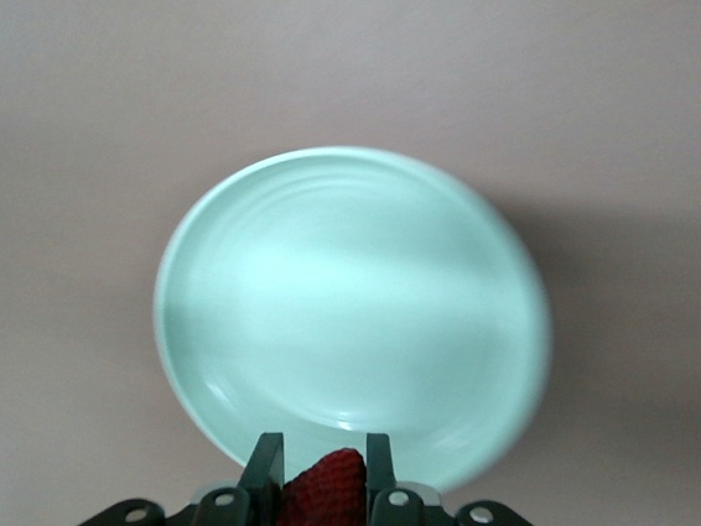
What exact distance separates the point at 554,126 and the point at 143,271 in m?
0.23

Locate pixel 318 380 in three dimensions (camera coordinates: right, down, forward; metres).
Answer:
(-0.018, 0.069, 0.278)

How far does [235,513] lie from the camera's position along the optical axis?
0.11 m

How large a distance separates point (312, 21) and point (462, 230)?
12.2cm

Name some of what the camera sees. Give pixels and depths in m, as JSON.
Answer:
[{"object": "strawberry", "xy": [325, 511], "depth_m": 0.130}]

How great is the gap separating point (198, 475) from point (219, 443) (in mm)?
64

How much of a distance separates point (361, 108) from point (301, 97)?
0.099ft

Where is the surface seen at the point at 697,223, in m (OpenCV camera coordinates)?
(0.164, -0.019, 0.224)

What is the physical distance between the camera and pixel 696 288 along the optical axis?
0.762 ft

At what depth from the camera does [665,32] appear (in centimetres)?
20.7

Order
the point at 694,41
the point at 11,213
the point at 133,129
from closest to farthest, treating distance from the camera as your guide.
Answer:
1. the point at 694,41
2. the point at 133,129
3. the point at 11,213

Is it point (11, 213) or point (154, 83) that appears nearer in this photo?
point (154, 83)

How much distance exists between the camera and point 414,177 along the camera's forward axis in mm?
220

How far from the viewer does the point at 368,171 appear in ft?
0.75

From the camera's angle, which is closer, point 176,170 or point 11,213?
point 176,170

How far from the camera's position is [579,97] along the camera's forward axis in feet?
0.72

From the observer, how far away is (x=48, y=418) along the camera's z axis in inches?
12.90

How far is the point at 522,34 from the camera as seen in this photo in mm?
216
